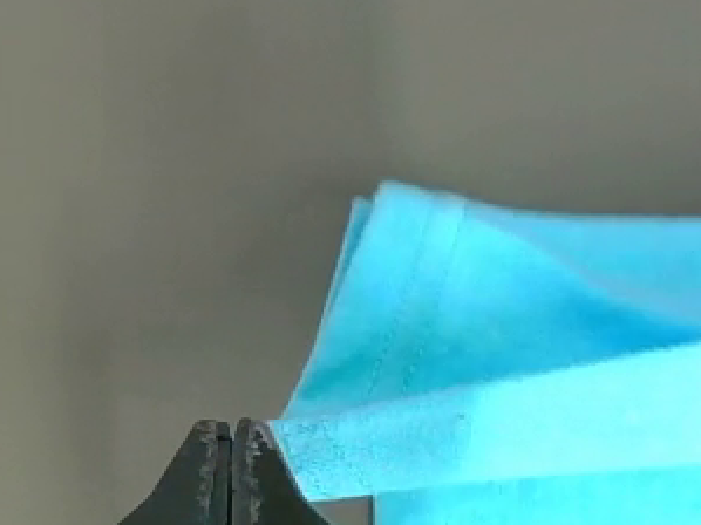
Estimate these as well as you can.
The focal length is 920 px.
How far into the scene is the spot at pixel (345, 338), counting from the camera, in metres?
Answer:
0.205 m, roughly.
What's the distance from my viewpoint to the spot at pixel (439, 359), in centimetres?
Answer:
Roughly 20.6 cm.
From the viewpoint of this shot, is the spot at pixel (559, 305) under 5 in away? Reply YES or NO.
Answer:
NO
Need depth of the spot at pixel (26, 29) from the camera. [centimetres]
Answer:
23.0 cm, roughly.
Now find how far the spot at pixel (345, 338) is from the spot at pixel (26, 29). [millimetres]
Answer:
I get 115 mm.
